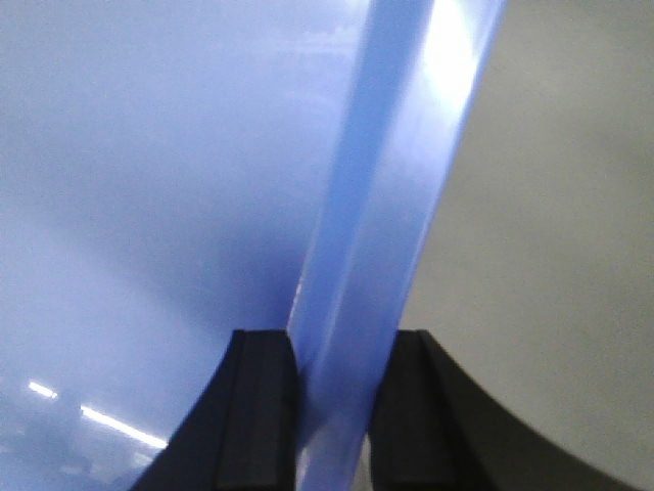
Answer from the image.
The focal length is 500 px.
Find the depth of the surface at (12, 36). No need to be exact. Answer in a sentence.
That's 0.15 m.
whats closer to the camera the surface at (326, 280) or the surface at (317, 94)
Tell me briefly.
Going with the surface at (326, 280).
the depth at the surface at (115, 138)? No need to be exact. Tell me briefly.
Somewhere near 0.15 m.
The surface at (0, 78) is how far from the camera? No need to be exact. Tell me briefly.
0.14 m from the camera.
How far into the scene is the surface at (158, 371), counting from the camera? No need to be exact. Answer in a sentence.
It's roughly 0.16 m from the lens.
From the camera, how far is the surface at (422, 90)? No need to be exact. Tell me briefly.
Roughly 0.09 m from the viewpoint.
